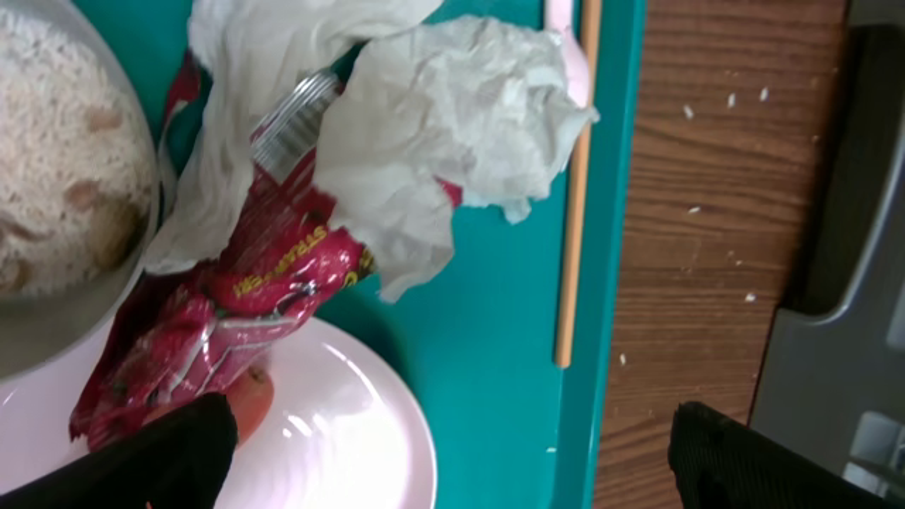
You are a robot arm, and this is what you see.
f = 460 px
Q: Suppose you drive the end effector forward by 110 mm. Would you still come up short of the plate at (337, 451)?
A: no
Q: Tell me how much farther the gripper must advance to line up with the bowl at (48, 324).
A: approx. 46 mm
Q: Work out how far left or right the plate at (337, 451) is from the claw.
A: left: 51 mm
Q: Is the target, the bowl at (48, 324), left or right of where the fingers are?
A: left
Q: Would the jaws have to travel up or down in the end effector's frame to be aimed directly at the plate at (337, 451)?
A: down
